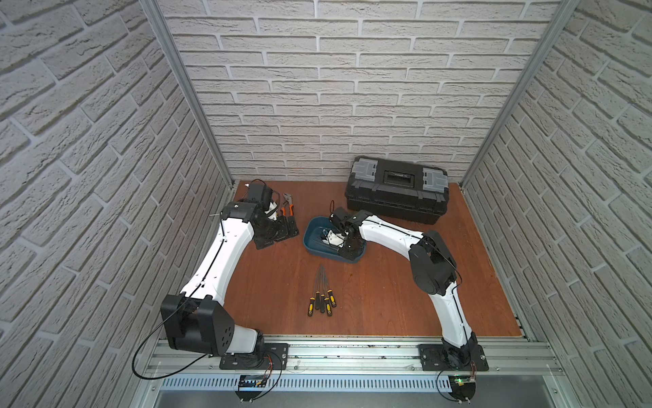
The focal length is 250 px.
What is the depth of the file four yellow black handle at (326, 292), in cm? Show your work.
Edge pixels: (322, 270), (330, 315)
True span ≈ 16.2 cm
Apparent span = √((330 - 322)² + (315 - 270)²) = 46 px
Depth = focal length × true span / apparent span = 250 × 16.2 / 46 = 88.0 cm
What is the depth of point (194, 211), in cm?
96.7
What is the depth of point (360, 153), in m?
1.141
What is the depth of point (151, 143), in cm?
72.6
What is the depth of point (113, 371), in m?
0.620
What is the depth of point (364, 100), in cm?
94.6
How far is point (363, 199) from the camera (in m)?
1.018
